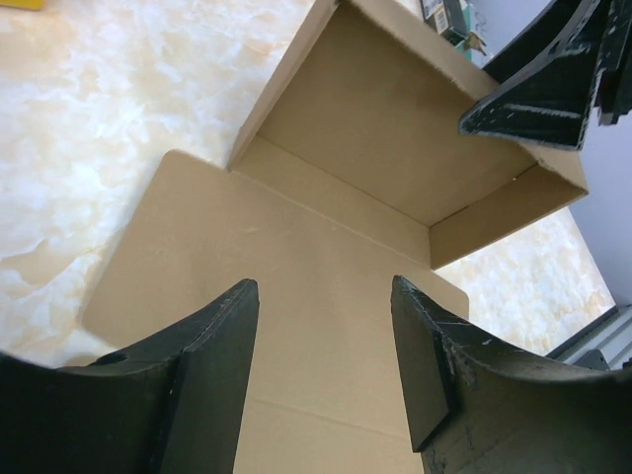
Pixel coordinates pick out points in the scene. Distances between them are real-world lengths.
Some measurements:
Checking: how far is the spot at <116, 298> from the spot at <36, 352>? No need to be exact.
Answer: around 0.06 metres
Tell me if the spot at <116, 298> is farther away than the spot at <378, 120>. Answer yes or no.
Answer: no
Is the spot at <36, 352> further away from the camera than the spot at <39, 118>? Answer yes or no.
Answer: no
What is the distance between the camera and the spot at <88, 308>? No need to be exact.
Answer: around 0.27 metres
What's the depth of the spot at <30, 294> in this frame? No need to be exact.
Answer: around 0.26 metres
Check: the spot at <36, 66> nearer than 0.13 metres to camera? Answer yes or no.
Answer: no
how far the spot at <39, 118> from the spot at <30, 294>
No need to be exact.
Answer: around 0.14 metres
